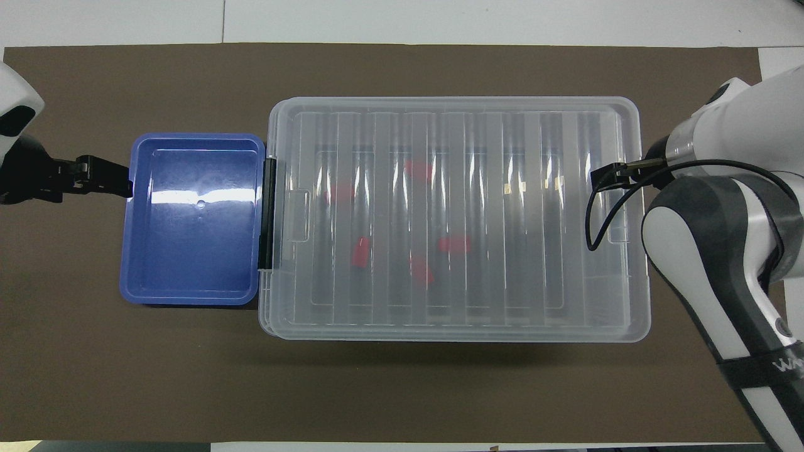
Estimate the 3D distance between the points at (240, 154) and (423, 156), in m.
0.40
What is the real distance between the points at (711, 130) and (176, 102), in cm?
91.2
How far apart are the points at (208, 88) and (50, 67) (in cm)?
35.0
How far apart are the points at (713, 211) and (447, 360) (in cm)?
58.4
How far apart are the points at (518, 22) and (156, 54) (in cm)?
76.7
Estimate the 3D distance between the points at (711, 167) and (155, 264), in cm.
90.5
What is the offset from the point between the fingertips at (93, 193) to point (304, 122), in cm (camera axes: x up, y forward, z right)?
12.9, 16.3, 23.0
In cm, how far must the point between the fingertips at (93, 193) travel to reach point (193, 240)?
31.2
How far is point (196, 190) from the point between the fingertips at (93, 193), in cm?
31.4
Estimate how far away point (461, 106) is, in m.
0.70
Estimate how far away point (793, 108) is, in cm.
33.5
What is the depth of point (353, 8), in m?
0.92
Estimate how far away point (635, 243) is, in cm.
66.2
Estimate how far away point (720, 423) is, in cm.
81.2
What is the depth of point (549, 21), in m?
0.91
